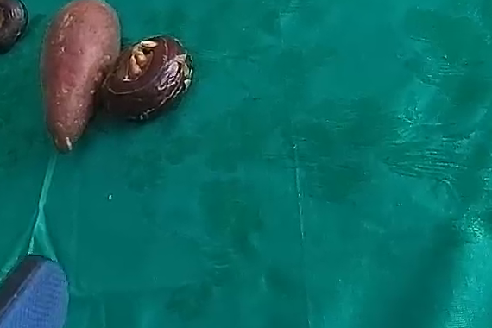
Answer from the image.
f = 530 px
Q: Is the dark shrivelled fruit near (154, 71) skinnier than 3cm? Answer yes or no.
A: no
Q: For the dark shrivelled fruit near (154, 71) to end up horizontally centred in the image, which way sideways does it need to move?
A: right
